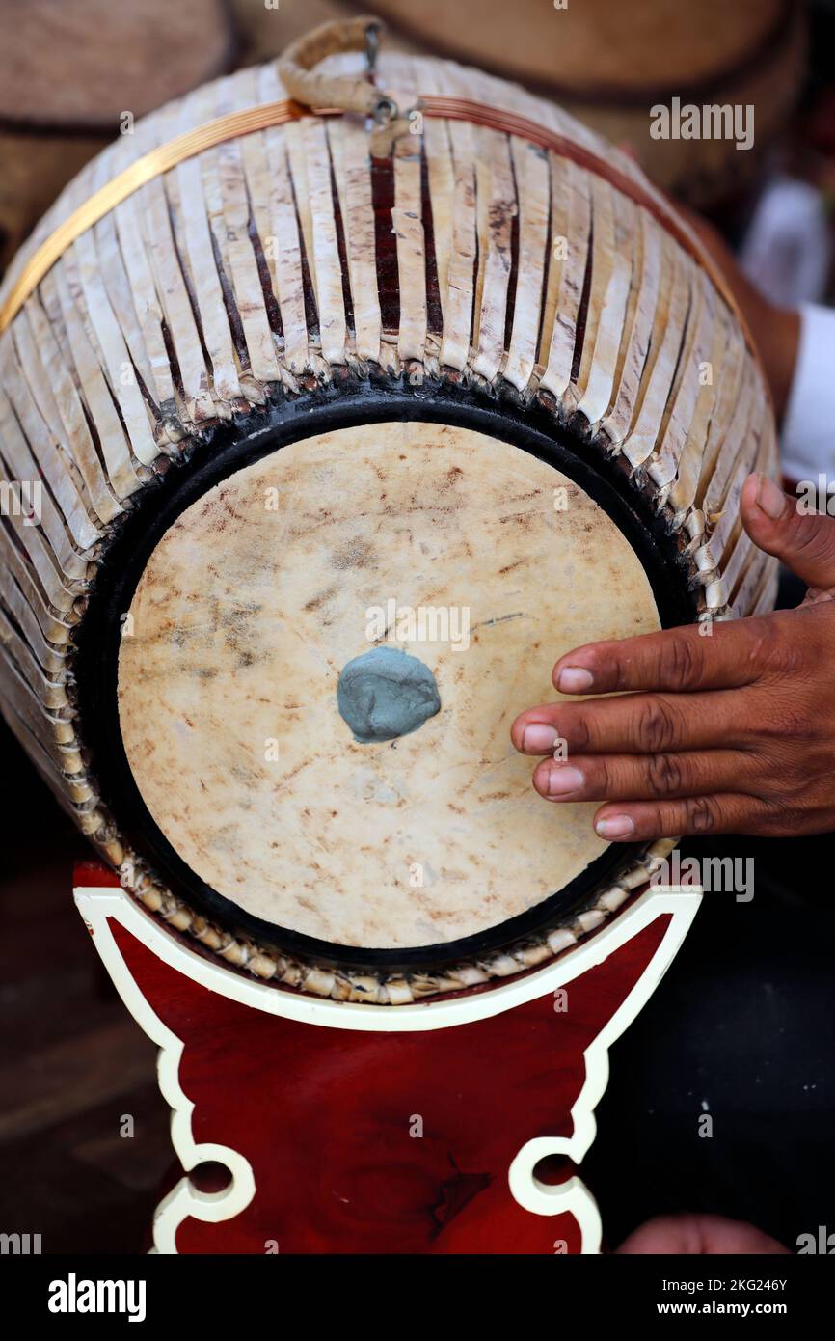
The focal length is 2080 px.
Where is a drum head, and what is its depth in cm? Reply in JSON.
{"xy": [320, 604], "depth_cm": 81.0}
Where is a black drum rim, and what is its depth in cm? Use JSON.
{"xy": [246, 453], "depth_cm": 79.0}
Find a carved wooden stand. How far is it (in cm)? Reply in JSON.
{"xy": [381, 1094], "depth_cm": 87.0}
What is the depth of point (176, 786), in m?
0.831
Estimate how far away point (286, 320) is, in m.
0.805
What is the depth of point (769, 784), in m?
0.810
